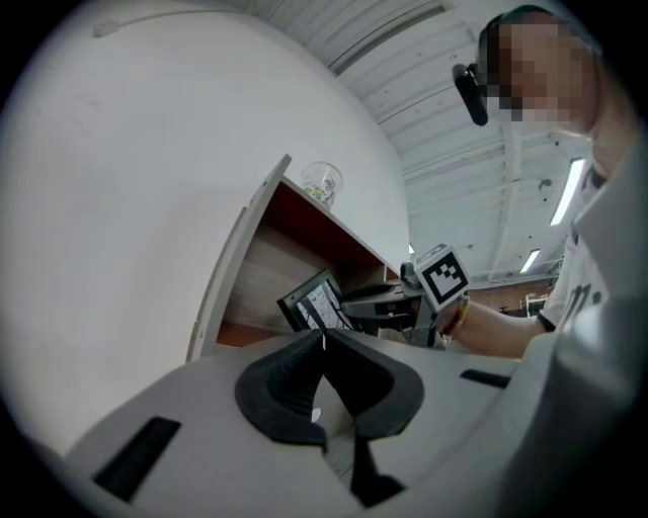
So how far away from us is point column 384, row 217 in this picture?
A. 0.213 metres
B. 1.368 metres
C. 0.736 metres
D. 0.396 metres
C. 0.736 metres
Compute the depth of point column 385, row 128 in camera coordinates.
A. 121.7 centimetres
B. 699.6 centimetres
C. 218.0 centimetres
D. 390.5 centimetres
A. 121.7 centimetres
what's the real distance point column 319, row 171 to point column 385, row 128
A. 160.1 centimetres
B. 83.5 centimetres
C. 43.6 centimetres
A. 160.1 centimetres
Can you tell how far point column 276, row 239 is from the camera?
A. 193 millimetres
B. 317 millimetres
B. 317 millimetres
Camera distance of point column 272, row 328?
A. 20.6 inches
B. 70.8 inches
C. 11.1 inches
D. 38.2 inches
C. 11.1 inches
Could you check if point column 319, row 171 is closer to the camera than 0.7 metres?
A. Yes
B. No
A. Yes
